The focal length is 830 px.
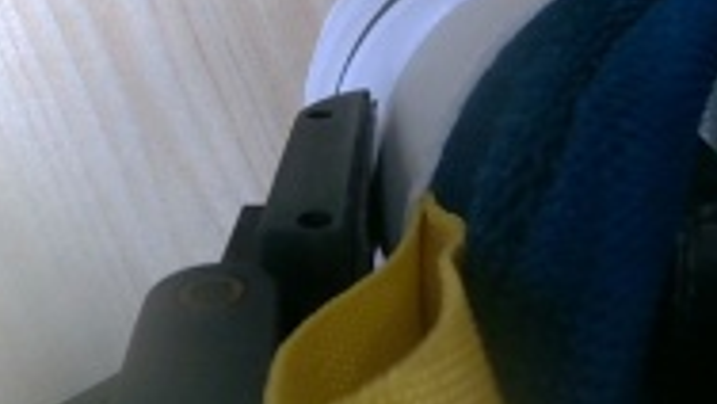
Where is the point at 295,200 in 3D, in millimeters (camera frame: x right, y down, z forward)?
(-6, 0, 85)

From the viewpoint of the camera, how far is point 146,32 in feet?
0.51

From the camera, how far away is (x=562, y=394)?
7.0cm

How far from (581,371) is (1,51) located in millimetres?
132

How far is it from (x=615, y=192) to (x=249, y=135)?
0.10 meters

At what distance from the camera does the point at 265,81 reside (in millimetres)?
155

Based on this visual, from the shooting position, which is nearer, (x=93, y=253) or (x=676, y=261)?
(x=676, y=261)

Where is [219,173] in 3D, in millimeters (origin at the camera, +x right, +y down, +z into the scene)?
(-26, -6, 161)

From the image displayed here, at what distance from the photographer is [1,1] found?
0.516 ft

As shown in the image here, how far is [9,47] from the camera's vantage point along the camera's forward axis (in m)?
0.16

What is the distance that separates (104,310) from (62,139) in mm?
35

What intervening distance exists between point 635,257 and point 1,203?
0.441 ft

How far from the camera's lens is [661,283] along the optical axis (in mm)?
72

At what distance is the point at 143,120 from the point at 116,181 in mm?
13

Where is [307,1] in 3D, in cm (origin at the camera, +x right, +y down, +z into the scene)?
(-0.9, -3.7, 15.0)

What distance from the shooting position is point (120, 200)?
16.4 cm

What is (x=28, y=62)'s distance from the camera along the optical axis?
16.0cm

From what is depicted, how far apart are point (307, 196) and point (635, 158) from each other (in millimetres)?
33

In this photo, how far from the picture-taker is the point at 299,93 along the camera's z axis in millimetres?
155

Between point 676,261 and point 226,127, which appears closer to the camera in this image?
point 676,261
